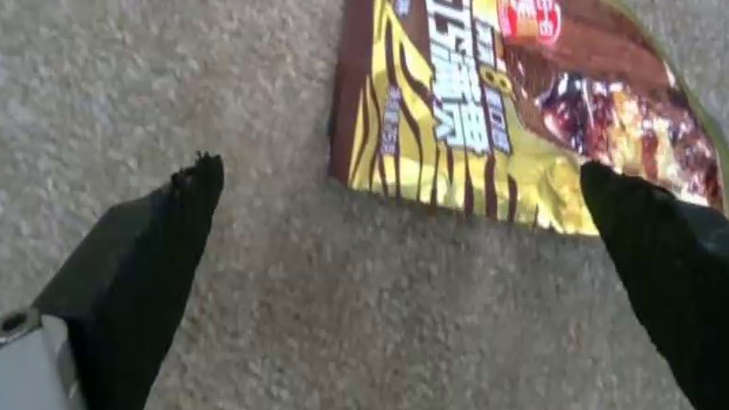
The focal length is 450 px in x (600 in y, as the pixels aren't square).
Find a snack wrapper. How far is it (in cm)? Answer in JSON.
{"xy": [514, 119], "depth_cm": 14.8}
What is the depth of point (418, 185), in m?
0.138
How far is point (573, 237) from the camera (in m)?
0.167
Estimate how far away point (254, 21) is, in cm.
15.0
